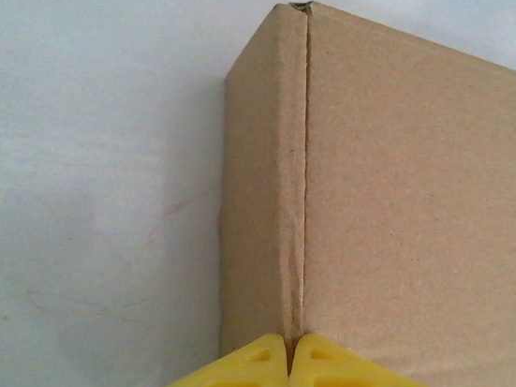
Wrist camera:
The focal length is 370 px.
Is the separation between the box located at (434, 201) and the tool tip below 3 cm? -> no
